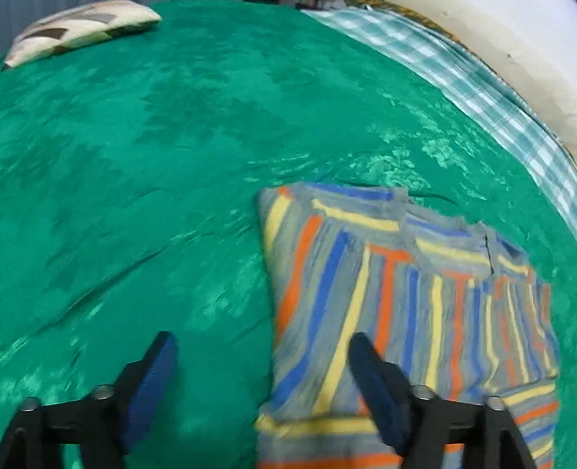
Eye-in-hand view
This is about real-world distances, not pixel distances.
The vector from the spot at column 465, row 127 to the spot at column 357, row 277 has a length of 61cm.
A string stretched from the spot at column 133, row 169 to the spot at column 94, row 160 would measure 4cm.
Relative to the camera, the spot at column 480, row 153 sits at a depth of 46cm.
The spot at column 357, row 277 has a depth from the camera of 18cm.
